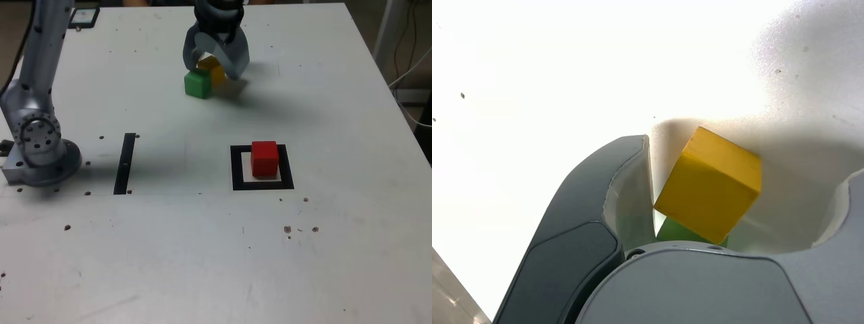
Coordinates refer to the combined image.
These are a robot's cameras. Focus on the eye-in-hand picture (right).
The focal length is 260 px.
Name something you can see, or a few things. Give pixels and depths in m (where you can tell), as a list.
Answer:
- green cube [678,230]
- yellow cube [710,184]: 0.116 m

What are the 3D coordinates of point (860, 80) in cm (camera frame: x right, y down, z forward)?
(9.8, -3.7, 11.9)

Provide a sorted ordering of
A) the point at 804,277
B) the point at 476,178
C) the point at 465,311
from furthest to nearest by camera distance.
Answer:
1. the point at 465,311
2. the point at 476,178
3. the point at 804,277

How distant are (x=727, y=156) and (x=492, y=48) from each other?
0.596ft

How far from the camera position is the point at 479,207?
11.34 inches

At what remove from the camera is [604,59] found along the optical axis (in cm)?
16.1

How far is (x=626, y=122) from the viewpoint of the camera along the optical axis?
0.174m

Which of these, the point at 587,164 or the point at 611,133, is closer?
the point at 587,164

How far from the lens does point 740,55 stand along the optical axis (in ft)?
0.437

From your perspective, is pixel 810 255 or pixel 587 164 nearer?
pixel 810 255

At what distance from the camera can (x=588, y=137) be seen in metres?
0.191

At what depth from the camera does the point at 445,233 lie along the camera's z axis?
0.347 m

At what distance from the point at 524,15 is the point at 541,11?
1.4cm

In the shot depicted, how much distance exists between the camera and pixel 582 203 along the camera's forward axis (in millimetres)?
83

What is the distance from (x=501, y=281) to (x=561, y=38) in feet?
1.074

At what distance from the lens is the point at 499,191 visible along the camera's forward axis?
26.1 cm

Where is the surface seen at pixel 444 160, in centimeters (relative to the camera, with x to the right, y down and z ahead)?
(-21.2, -0.2, 27.4)
